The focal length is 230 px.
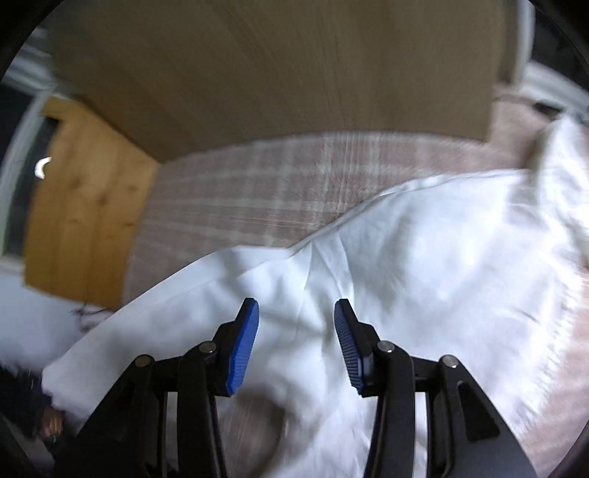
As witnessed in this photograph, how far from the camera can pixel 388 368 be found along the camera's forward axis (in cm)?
6.4

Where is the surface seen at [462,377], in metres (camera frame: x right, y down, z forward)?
(0.059, 0.045, 0.053)

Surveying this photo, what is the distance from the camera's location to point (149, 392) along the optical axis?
5.2 cm

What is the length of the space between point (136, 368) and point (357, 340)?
8.7cm

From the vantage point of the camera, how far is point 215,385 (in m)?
0.06

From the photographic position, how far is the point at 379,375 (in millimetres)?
67

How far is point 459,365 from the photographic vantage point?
58 millimetres

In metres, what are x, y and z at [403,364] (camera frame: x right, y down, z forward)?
(0.039, 0.041, 0.065)

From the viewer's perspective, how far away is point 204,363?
0.07 meters

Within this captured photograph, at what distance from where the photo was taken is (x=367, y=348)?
77 mm

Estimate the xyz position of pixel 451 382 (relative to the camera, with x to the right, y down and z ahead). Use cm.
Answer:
(5.4, 4.6, 5.2)

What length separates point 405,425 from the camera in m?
0.04

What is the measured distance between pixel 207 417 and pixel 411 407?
0.06 m

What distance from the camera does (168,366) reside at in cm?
6.8
